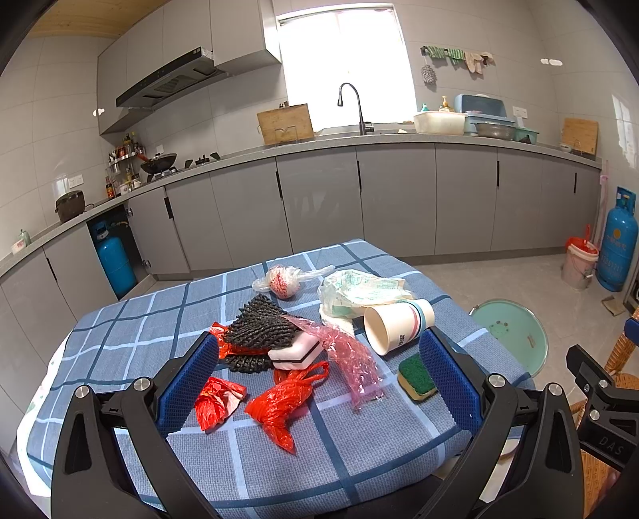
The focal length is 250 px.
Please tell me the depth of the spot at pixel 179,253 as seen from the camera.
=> about 1.576 m
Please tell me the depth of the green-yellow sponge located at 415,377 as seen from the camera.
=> about 0.241 m
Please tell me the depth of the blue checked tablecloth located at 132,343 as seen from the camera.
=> about 0.381 m
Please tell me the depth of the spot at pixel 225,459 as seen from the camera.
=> about 0.193 m
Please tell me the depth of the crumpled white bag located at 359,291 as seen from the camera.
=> about 0.382 m
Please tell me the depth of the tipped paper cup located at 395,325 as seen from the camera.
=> about 0.292 m
